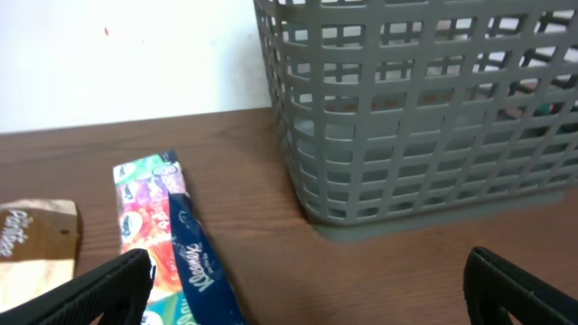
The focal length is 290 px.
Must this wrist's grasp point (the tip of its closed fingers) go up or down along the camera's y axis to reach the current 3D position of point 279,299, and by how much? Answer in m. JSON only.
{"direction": "down", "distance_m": 0.089}

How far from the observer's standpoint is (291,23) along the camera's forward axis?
7.09 inches

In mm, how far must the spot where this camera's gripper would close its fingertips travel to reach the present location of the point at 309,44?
137

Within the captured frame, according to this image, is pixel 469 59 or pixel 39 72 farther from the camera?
pixel 39 72

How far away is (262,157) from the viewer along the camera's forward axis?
457mm

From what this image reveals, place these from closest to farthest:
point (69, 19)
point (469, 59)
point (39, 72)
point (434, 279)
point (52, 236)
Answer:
point (469, 59) → point (434, 279) → point (52, 236) → point (69, 19) → point (39, 72)

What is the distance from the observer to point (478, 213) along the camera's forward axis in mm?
332

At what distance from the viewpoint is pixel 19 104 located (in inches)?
21.11

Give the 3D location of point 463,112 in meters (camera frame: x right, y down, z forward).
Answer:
(0.130, -0.038, 0.219)

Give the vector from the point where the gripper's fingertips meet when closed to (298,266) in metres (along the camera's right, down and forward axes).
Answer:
(0.008, 0.069, 0.195)

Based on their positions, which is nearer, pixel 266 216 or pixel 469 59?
pixel 469 59

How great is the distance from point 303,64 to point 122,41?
452mm

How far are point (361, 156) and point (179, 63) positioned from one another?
1.443 feet

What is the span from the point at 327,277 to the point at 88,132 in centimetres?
52.3

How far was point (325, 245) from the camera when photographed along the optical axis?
12.26 inches

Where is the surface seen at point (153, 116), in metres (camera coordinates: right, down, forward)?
(-0.277, -0.093, 0.587)

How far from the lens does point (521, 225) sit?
0.325 metres

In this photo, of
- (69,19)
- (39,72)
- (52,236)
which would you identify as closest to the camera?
(52,236)

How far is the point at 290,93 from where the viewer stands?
0.716ft

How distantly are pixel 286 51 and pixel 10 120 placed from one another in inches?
24.93

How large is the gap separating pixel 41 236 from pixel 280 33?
0.311 m

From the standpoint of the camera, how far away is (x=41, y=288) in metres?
0.266

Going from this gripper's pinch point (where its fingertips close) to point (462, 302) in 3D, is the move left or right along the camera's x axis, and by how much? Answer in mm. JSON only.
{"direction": "right", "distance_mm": 46}

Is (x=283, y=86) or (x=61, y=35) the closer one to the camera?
(x=283, y=86)

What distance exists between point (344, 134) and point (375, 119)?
0.083ft

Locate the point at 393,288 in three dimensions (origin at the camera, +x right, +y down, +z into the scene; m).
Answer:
(0.094, 0.115, 0.267)

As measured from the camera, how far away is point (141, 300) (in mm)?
78
